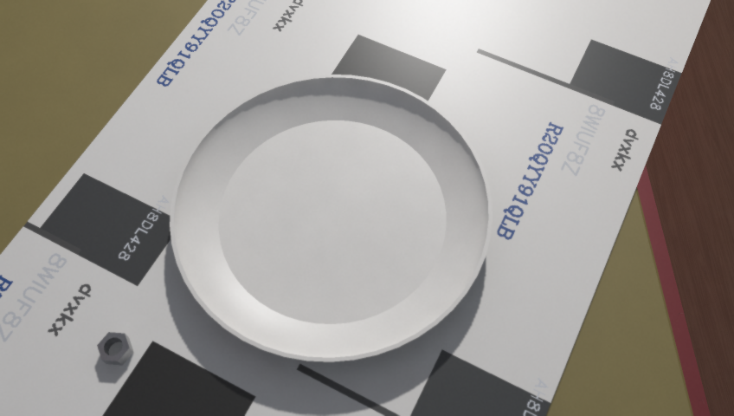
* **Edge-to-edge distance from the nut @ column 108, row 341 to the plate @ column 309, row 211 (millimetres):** 44
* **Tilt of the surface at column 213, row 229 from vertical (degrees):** 68
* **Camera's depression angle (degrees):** 63
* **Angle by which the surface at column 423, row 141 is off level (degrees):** 24
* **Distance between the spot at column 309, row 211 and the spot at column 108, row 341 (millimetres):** 137
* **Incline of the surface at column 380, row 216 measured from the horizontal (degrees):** 0
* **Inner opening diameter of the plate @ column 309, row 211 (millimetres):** 186
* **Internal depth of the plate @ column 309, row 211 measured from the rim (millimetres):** 15
